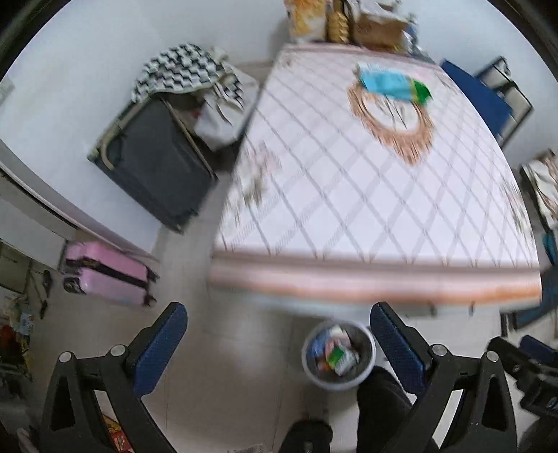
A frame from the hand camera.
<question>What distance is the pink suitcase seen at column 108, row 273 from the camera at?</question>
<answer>Roughly 0.731 m from the viewpoint.</answer>
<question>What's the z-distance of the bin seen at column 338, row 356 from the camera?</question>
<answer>Roughly 0.642 m from the viewpoint.</answer>
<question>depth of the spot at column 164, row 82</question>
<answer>Close to 0.744 m.</answer>
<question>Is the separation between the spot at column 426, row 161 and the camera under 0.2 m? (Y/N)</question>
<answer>N</answer>
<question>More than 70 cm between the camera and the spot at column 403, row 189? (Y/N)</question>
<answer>N</answer>
